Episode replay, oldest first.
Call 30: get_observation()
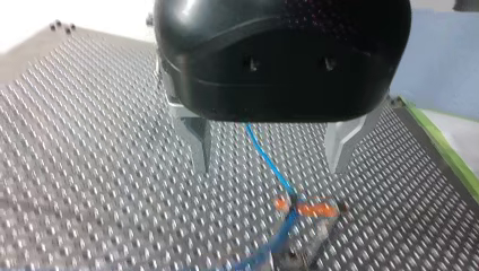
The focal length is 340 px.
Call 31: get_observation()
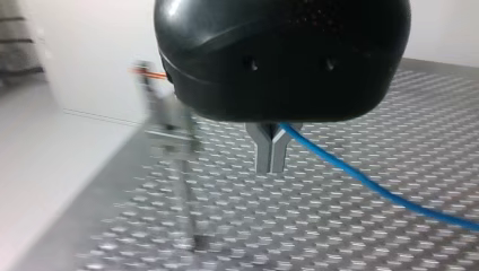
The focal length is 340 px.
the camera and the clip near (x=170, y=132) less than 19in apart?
Yes.
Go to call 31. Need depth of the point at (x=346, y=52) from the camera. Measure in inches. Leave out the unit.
3.1
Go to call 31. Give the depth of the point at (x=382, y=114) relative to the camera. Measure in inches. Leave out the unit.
19.4
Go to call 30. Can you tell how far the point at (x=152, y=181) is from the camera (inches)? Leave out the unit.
16.4
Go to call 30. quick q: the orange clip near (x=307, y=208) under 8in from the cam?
No.
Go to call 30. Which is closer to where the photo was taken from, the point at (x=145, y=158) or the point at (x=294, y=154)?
point at (x=145, y=158)
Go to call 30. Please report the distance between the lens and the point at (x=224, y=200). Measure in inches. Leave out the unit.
16.4
